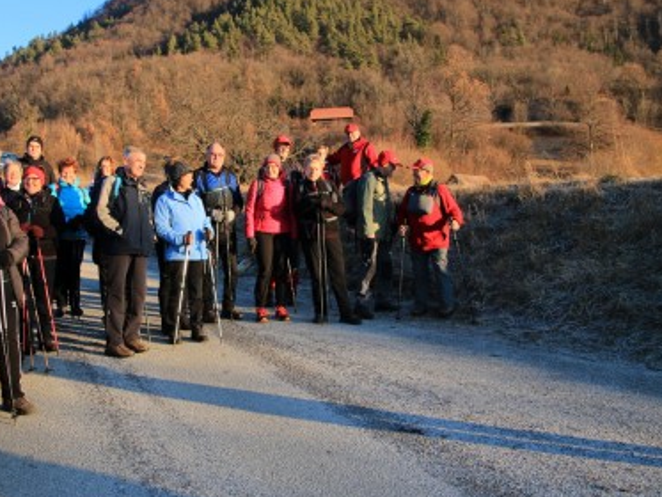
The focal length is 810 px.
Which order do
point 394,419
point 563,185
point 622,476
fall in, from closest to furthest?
point 622,476
point 394,419
point 563,185

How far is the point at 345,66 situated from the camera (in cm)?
7498

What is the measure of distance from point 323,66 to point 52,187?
213 ft

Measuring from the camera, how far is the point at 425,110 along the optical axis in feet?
136

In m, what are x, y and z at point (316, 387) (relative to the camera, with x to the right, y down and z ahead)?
(-0.13, 1.20, 7.09)

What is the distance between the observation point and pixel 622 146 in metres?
19.3

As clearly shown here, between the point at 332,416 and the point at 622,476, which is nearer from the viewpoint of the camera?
the point at 622,476

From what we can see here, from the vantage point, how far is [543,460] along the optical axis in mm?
5374

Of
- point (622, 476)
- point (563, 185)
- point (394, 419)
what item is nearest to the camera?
point (622, 476)

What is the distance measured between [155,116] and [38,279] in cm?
4206

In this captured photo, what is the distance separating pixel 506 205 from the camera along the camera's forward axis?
529 inches

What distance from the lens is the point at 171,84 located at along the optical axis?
64.1 metres

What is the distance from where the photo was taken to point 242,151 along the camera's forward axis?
32.5 metres

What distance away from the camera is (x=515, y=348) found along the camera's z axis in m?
8.91

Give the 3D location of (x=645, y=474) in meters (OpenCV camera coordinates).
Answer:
(1.88, 1.36, 5.17)

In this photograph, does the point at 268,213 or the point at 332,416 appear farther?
the point at 268,213

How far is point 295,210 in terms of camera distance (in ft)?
35.2

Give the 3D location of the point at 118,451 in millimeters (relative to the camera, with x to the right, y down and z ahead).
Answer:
(-1439, 1373, 5410)

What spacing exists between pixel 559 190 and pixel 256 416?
8096mm

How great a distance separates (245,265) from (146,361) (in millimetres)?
7397

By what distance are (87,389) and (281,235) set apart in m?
4.26

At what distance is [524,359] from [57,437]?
15.5 feet

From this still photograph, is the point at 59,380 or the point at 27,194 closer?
the point at 59,380
